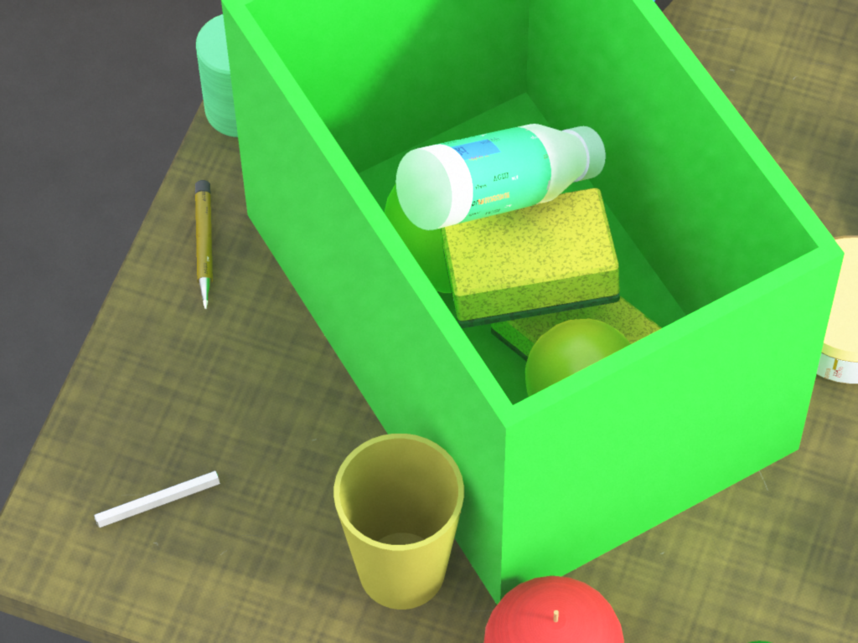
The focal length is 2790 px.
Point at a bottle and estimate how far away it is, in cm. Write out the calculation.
Position in the image: (494, 172)
Edges: (491, 132), (510, 210)
Size in pixels = √((510 − 491)² + (210 − 132)²) = 80 px
True size ≈ 4.4 cm
Distance from the camera = focal length × true size / size in pixels = 2790 × 4.4 / 80 = 153.5 cm
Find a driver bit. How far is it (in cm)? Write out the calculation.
Position in the image: (157, 499)
Edges: (96, 521), (218, 477)
Size in pixels = √((218 − 96)² + (521 − 477)²) = 130 px
True size ≈ 7.4 cm
Distance from the camera = focal length × true size / size in pixels = 2790 × 7.4 / 130 = 158.8 cm
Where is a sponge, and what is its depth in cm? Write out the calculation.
Position in the image: (532, 260)
Edges: (448, 273), (613, 243)
Size in pixels = √((613 − 448)² + (273 − 243)²) = 168 px
True size ≈ 9.3 cm
Distance from the camera = focal length × true size / size in pixels = 2790 × 9.3 / 168 = 154.4 cm
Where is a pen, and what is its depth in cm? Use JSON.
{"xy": [204, 238], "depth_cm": 167.4}
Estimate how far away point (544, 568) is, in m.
1.548
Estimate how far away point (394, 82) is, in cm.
164.1
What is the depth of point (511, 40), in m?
1.673
